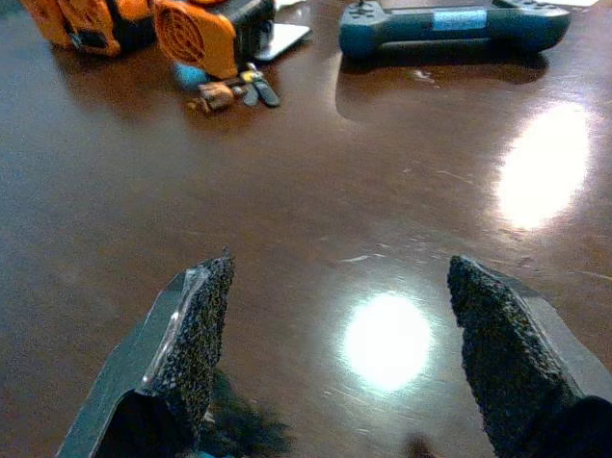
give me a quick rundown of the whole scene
Two dark, rough-textured gripper fingers reach in from the bottom corners over a glossy dark brown surface with bright light reflections. Along the top edge there are orange and black items on the left, a small cluster that looks like keys near them, and a long dark teal device with a pale label on the right. Something dark and fuzzy shows at the bottom edge near the left finger.

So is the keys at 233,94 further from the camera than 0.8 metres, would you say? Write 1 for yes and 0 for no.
0

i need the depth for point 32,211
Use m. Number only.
0.226

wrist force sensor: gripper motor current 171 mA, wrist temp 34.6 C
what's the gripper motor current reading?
The gripper motor current is 171 mA.

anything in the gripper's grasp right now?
No, nothing between the fingers

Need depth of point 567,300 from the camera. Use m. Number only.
0.161

